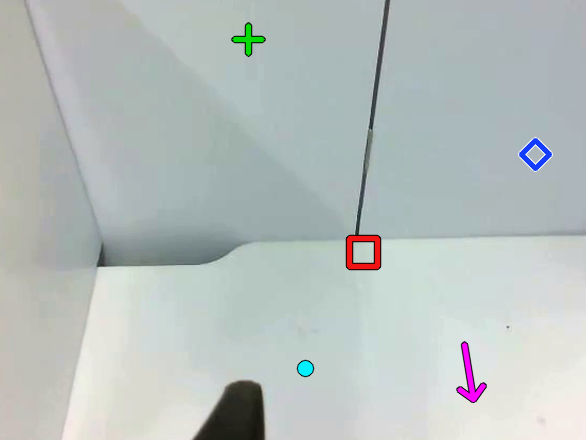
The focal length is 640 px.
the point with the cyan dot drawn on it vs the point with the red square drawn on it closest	the point with the cyan dot drawn on it
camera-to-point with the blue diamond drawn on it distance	58.1 centimetres
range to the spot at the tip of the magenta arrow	53.2 centimetres
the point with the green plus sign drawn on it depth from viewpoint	48.5 centimetres
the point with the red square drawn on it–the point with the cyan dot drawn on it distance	14.7 centimetres
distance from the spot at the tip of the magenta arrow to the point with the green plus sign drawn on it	33.8 centimetres
